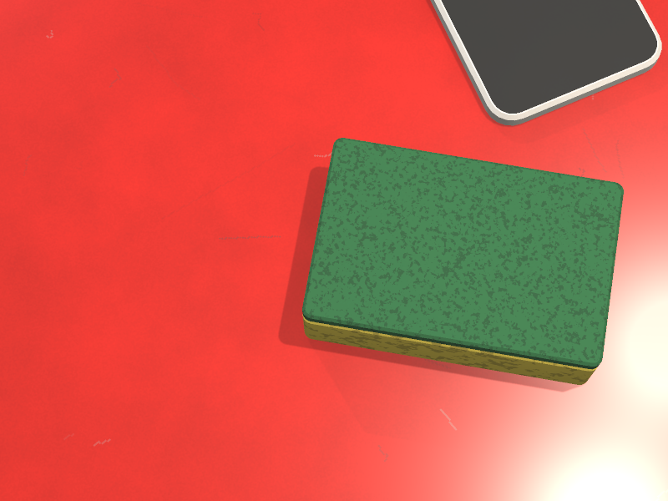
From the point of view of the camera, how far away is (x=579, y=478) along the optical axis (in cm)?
51.0

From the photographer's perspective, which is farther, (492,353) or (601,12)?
(601,12)

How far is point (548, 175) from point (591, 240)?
0.03 meters

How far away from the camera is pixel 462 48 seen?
55.0 cm

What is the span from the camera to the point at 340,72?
556 mm

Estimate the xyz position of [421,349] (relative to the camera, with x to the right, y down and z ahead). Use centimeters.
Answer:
(3.0, 3.4, 50.9)

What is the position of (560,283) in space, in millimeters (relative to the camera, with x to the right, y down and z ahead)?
(76, 11, 498)

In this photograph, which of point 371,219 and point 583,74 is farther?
point 583,74

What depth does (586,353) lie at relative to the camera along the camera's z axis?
0.49 metres

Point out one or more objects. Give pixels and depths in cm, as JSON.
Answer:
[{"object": "sponge", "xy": [463, 261], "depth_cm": 50.0}]

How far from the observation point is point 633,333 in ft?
1.72

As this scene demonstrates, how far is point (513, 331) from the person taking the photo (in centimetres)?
49.3

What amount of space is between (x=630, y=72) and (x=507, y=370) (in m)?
0.12

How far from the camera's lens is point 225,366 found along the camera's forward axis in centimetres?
52.3

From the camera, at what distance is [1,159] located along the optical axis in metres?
0.55

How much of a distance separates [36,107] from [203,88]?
6.2 cm

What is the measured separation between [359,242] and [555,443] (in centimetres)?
9.8

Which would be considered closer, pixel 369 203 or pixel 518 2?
pixel 369 203
